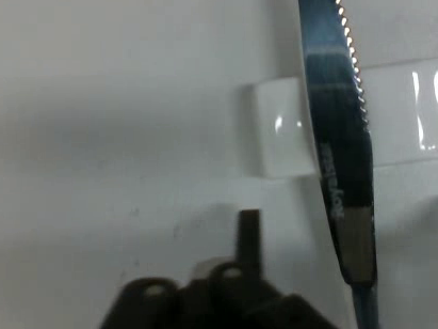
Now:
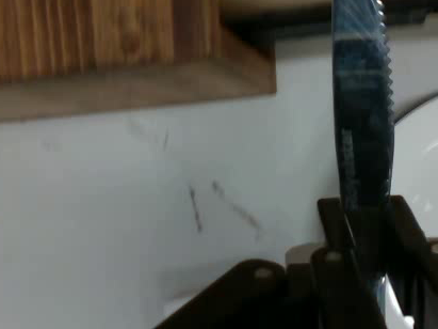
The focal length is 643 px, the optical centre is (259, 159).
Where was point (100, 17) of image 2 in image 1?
out of view
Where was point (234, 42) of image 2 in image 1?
out of view
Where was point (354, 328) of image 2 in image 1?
on the gripper
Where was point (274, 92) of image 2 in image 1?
out of view
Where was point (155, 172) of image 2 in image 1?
out of view
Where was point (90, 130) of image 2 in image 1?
out of view
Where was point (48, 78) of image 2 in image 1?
out of view
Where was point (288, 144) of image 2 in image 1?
out of view
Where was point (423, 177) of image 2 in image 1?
out of view
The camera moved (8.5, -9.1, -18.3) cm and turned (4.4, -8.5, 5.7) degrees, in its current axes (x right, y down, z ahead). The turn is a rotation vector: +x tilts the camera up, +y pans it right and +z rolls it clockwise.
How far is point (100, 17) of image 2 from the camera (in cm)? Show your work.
In image 1: out of view, so can't triangulate
Depth by eye ≈ 25.9 cm
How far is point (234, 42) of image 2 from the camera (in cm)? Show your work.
In image 1: out of view, so can't triangulate
Depth by eye ≈ 29.0 cm
